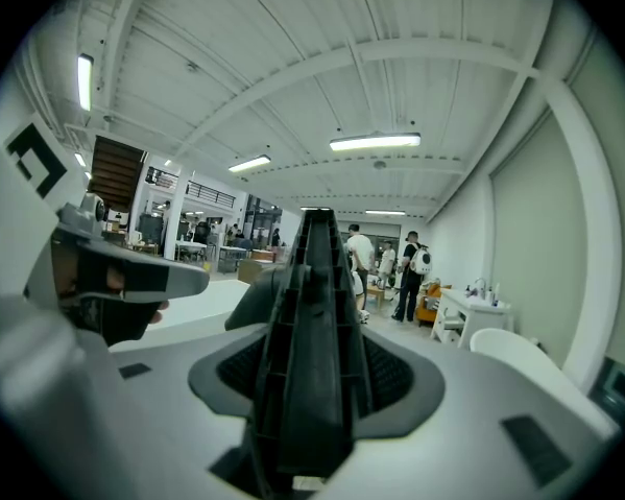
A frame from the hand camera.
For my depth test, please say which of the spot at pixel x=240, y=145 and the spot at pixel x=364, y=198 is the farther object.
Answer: The spot at pixel x=364, y=198.
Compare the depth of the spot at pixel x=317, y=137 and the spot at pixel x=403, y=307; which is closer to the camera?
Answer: The spot at pixel x=317, y=137.
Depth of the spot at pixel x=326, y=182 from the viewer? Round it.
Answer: 13 ft.
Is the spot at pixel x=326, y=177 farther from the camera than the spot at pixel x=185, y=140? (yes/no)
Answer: Yes.
